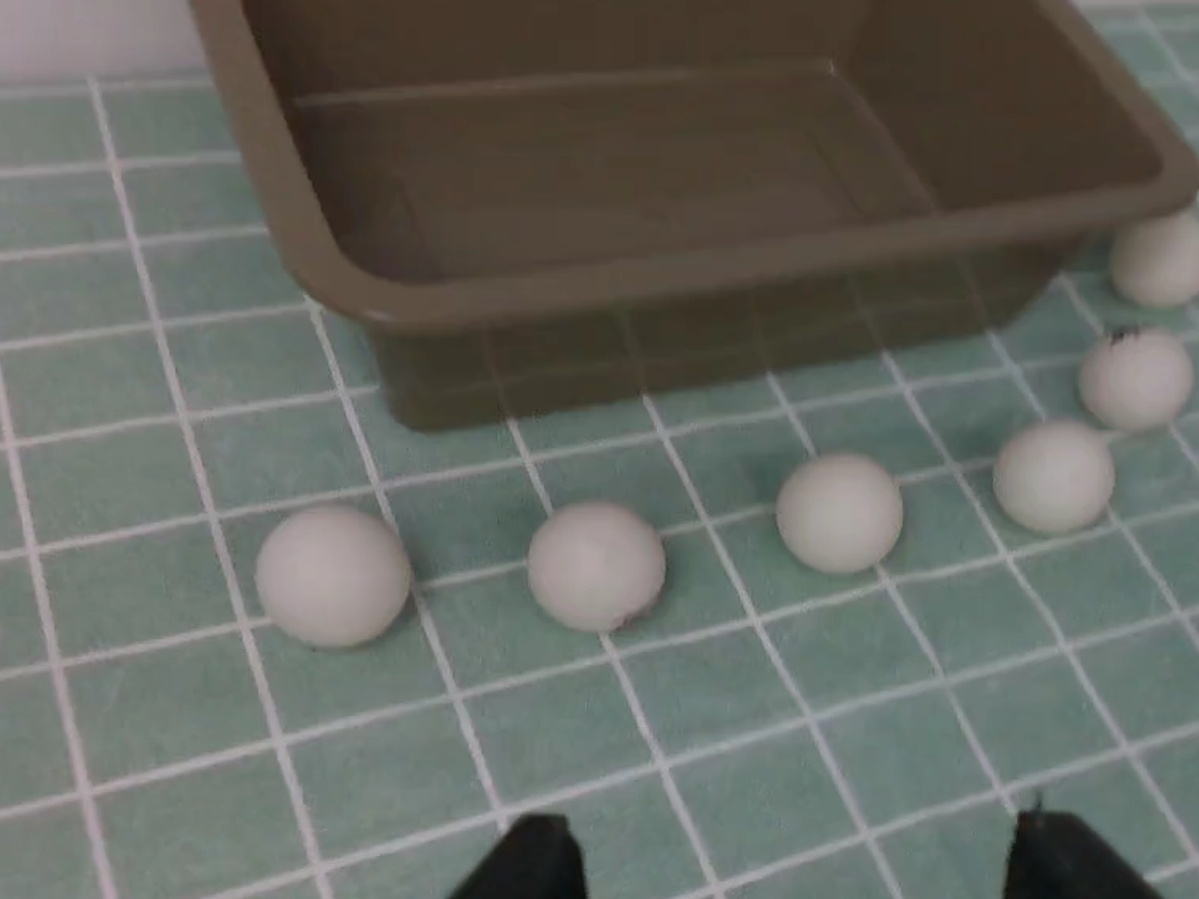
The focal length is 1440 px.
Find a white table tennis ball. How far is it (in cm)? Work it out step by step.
Pixel: (334, 579)
Opposite edges: (260, 553), (405, 601)
Apparent size = sqrt((405 - 260)^2 + (601 - 553)^2) = 153 px
Real size: about 3.9 cm
Depth = focal length * real size / apparent size = 1440 * 3.9 / 153 = 36.7 cm
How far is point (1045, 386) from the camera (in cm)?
53.6
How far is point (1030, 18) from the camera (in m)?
0.54
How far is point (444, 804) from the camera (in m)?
0.38
